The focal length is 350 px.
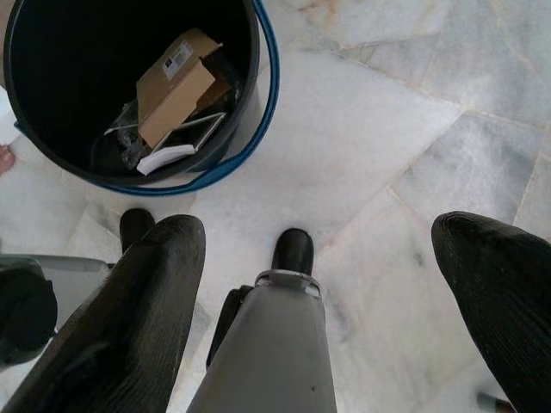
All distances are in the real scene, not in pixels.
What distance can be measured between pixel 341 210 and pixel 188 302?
1.876 feet

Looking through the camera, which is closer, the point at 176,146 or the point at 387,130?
the point at 176,146

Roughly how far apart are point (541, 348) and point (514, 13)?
0.761 m

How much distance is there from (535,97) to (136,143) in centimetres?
68.0

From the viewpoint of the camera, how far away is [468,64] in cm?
62.3

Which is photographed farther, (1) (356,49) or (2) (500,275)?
(1) (356,49)

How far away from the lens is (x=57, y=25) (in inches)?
17.29

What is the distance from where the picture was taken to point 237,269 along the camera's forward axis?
25.97 inches

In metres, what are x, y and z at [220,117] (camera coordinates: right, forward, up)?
(-0.059, 0.409, 0.097)

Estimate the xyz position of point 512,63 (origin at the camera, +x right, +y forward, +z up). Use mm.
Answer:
(432, 618, 245)

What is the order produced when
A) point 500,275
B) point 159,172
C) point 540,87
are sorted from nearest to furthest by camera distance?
point 500,275 < point 159,172 < point 540,87

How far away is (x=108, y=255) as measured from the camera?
0.680 metres

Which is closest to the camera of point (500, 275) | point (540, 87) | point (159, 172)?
point (500, 275)

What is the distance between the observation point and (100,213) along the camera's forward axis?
67.6 cm

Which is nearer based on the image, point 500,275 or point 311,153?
point 500,275

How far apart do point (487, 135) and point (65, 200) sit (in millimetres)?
804

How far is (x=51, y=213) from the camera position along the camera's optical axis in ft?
2.254

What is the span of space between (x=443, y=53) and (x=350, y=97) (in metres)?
0.183

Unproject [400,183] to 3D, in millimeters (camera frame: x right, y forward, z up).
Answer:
(237, 635, 31)

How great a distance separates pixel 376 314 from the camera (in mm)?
641

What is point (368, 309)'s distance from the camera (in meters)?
0.642

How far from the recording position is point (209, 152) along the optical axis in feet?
1.274

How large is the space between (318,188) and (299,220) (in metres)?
0.069
